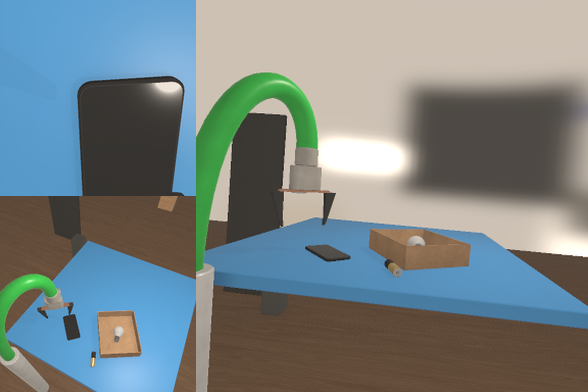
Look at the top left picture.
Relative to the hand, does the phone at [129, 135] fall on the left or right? My answer: right.
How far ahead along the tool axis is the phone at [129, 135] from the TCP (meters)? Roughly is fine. Still 0.06 m.
